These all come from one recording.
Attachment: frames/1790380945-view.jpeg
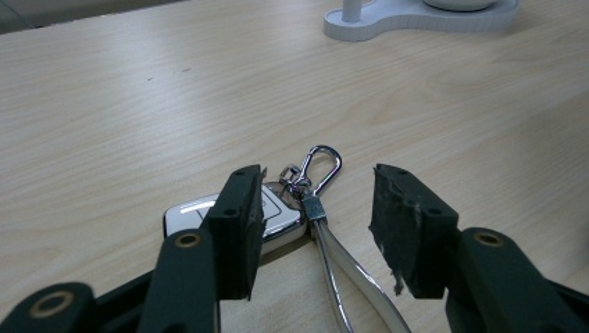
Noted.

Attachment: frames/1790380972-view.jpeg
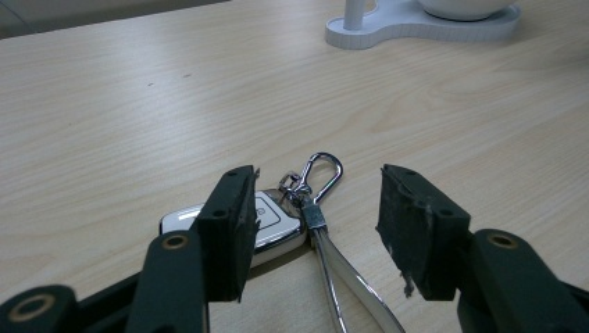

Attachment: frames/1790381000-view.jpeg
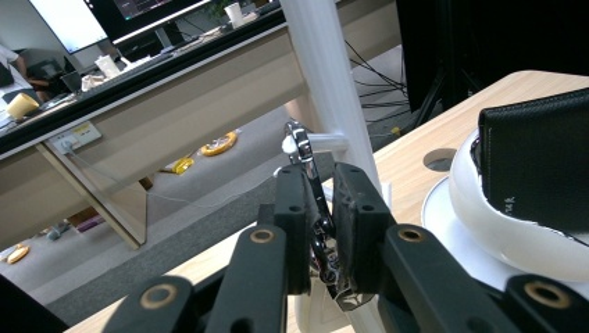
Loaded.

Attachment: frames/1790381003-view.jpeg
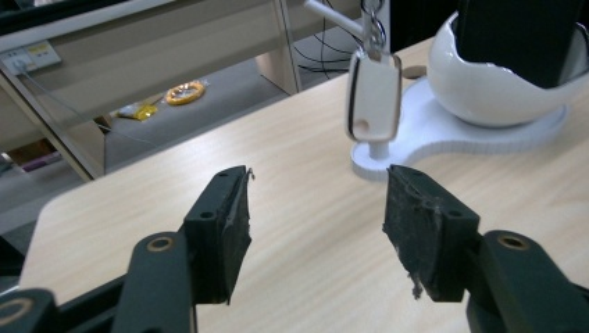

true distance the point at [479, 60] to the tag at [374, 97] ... 11.6 centimeters
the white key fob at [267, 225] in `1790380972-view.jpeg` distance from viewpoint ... 14.2 centimeters
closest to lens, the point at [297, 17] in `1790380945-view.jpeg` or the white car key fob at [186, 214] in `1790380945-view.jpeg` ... The white car key fob at [186, 214] in `1790380945-view.jpeg`
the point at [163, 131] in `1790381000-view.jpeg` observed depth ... 139.2 centimeters
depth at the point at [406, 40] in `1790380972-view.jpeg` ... 33.3 centimeters
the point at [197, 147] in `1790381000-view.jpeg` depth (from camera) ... 149.7 centimeters
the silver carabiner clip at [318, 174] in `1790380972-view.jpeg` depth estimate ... 18.9 centimeters
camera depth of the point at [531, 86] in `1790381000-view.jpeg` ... 44.9 centimeters
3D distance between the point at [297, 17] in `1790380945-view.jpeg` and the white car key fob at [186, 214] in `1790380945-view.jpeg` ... 30.8 centimeters
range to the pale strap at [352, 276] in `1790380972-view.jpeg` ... 13.2 centimeters
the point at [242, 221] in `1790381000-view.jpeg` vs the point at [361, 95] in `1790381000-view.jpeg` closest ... The point at [242, 221] in `1790381000-view.jpeg`
